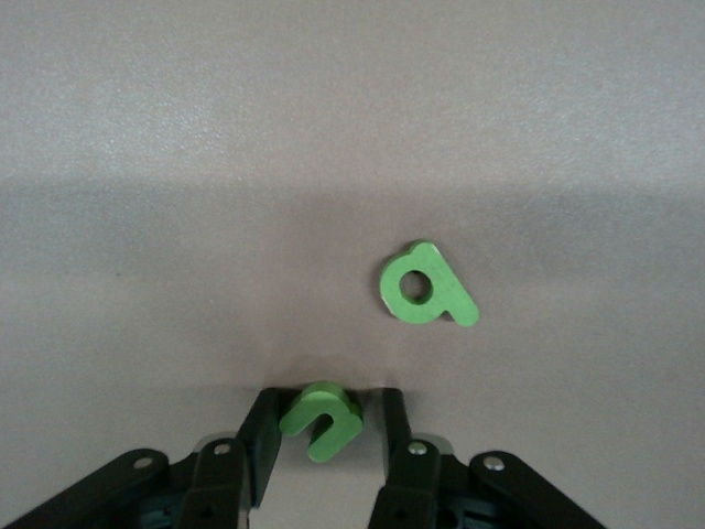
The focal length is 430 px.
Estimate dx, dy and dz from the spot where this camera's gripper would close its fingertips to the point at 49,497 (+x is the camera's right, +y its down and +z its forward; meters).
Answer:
(-0.109, 0.027, 0.001)

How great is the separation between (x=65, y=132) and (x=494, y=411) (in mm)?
175

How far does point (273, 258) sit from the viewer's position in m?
0.145

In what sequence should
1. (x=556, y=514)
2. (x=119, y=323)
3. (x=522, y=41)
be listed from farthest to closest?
(x=119, y=323) → (x=522, y=41) → (x=556, y=514)

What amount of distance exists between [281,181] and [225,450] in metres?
0.083

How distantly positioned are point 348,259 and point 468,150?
0.053 meters

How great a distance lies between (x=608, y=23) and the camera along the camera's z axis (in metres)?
0.129

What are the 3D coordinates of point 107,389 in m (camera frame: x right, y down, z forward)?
(-0.091, 0.044, 0.156)

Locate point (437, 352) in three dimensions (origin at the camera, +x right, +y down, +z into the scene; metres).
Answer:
(0.029, 0.029, 0.150)

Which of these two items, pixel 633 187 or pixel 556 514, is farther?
pixel 633 187

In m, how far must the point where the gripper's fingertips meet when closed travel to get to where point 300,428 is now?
0.020

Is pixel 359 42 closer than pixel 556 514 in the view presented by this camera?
No

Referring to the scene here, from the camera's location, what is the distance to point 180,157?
0.139 m

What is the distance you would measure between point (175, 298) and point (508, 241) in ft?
0.378

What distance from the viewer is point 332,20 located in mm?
130

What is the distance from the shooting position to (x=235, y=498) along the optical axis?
89mm

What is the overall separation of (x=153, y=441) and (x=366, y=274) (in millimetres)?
102

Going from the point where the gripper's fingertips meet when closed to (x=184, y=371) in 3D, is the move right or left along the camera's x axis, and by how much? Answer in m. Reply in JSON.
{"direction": "left", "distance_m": 0.052}

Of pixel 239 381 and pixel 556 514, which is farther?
pixel 239 381

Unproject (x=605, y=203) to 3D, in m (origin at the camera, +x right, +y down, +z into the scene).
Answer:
(0.082, -0.022, 0.139)

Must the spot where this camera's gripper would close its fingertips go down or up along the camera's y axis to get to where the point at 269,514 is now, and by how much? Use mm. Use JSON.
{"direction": "down", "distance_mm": 33}

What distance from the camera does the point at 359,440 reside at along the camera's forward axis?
0.516ft

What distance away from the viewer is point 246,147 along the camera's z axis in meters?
0.138

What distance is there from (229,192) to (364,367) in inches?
2.98

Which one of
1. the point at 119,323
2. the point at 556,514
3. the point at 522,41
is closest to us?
the point at 556,514

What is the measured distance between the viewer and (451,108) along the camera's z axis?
0.134m

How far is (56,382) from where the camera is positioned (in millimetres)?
156
